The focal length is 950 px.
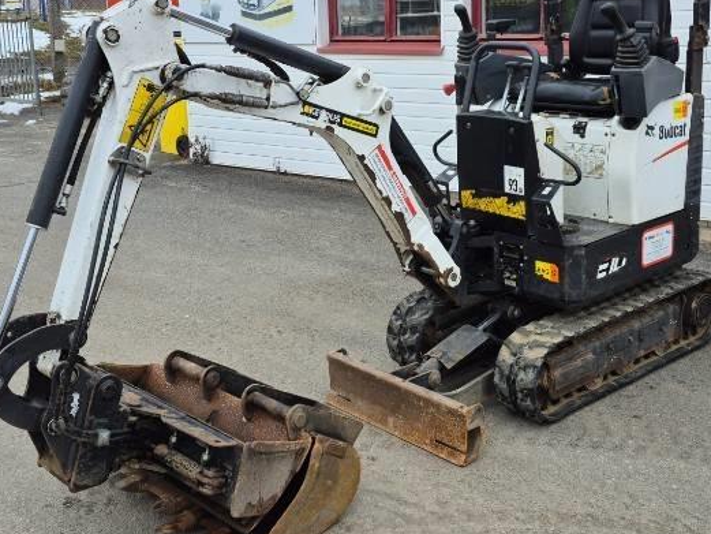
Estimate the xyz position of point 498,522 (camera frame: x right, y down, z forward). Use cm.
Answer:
(54, 95, 362)

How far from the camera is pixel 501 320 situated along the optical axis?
4743mm

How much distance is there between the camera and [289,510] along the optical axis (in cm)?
341

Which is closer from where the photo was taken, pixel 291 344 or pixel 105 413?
pixel 105 413

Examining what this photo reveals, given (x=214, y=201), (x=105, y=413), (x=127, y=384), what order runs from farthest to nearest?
1. (x=214, y=201)
2. (x=127, y=384)
3. (x=105, y=413)

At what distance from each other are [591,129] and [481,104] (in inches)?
22.7

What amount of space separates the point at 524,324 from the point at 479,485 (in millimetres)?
1106

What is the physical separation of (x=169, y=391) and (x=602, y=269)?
2086 millimetres

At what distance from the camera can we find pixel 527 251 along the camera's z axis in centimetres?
452

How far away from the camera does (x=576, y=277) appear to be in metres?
4.42

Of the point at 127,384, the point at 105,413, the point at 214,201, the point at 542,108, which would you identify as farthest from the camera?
the point at 214,201

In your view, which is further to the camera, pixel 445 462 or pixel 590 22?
pixel 590 22

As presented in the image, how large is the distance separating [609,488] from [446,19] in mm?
5742

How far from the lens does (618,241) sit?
4.61 m

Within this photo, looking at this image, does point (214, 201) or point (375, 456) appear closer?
point (375, 456)

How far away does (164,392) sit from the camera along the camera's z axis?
3.99m

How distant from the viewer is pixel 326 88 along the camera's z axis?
13.2 ft

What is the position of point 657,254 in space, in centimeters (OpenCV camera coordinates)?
(157, -7, 489)

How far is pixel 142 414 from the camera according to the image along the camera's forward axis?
11.5 ft

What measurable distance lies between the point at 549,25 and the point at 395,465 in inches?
108

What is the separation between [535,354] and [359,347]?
1.38 metres

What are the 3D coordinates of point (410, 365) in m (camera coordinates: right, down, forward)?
(0.26, 0.47, 4.59)

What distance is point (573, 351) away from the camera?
445 centimetres
